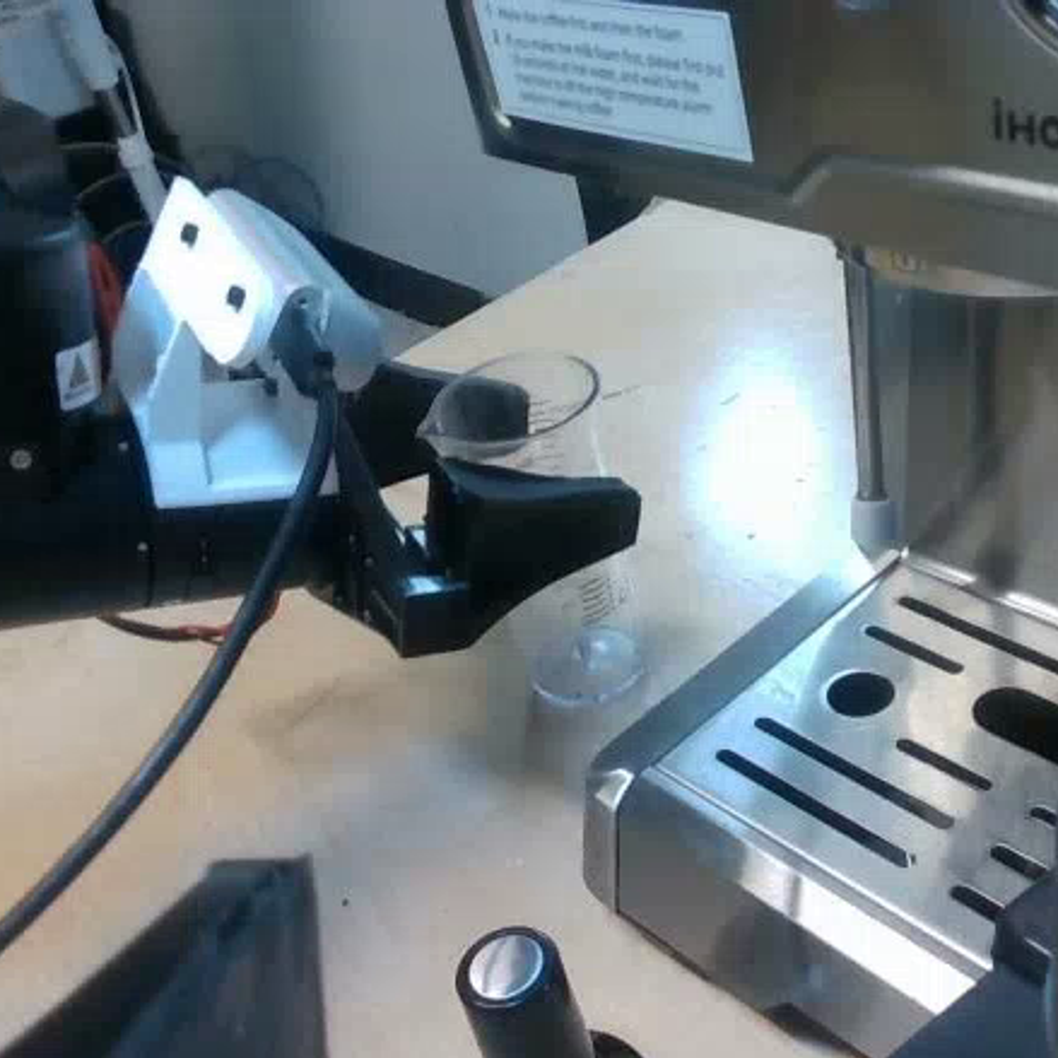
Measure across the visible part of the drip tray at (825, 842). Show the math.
Physical size ≈ 13.8 cm
Edges: (688, 960), (1051, 625)
Apparent size = √((1051 − 688)² + (960 − 625)²) = 494 px
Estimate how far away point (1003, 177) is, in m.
0.216
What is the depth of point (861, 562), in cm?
46.0
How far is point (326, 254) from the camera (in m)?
2.437
